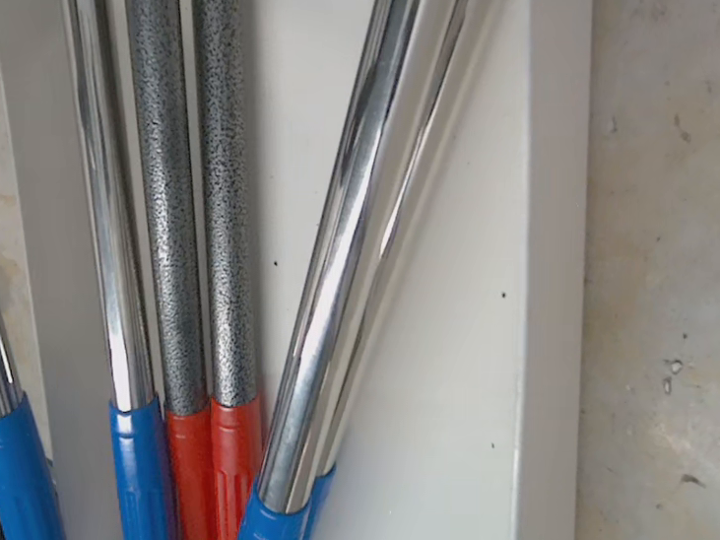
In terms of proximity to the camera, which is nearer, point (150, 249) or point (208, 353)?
point (150, 249)

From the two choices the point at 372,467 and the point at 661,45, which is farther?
the point at 372,467

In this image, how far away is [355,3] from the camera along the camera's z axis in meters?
0.256

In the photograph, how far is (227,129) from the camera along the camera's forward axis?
278 millimetres

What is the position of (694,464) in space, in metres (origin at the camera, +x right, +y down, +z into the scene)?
(0.108, 0.058, 0.241)

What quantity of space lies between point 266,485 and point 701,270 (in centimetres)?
17.0

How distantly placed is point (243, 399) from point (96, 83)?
15.4 centimetres

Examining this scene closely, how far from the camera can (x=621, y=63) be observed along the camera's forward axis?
215 millimetres

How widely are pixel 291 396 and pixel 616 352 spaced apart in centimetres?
11.4

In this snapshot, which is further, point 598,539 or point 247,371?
point 247,371

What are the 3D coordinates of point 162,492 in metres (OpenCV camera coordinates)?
(-0.100, 0.102, 0.334)

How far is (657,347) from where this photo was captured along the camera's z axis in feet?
0.774

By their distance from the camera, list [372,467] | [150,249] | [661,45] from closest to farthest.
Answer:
[661,45] → [150,249] → [372,467]

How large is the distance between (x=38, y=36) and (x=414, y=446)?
9.53 inches

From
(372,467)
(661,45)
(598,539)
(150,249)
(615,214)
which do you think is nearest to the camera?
(661,45)

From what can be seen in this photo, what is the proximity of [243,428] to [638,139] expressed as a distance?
0.699ft

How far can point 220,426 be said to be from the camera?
1.077 ft

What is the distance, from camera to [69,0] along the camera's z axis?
24.7 cm

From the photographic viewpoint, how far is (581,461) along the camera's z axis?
263 mm

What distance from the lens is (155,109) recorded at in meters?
0.263

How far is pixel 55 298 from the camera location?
313 millimetres

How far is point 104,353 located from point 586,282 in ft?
0.760

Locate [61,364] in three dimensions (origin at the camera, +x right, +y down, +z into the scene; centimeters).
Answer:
(-15.0, 4.3, 32.2)
